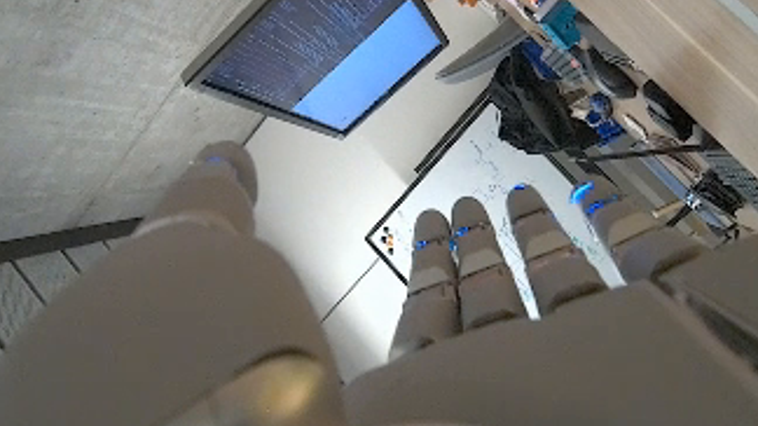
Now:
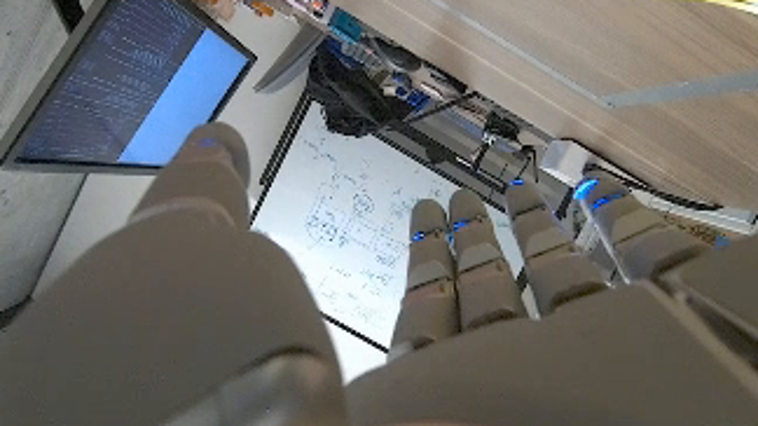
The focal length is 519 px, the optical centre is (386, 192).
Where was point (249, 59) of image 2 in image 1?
[441, 42]
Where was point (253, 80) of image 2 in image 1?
[438, 66]
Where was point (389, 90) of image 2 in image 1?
[580, 113]
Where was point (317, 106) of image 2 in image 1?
[493, 109]
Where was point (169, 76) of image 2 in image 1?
[360, 38]
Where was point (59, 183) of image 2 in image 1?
[242, 116]
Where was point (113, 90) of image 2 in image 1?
[305, 38]
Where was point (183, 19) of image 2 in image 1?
out of view
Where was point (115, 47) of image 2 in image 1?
out of view
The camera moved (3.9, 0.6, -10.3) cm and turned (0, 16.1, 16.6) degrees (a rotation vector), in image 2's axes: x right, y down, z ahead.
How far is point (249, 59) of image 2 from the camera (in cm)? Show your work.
Match in image 1: (441, 42)
Lens distortion: small, but non-square pixels can throw off triangulation
Depth by eye: about 134.2 cm
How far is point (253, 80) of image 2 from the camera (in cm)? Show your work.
Match in image 1: (438, 66)
Lens distortion: small, but non-square pixels can throw off triangulation
Depth by eye: about 239.7 cm
